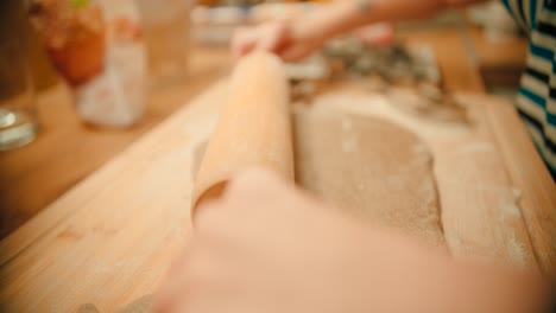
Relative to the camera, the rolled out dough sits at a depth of 13.1 inches.
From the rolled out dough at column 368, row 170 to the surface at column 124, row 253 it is 7.9 inches.
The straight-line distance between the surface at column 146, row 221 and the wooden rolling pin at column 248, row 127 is 4.1 inches.
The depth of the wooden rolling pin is 11.7 inches.
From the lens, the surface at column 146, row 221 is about 11.8 inches away.
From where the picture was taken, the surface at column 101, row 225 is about 11.7 inches away.
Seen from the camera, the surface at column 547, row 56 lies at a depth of 14.7 inches.
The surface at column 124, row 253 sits 10.9 inches from the camera.
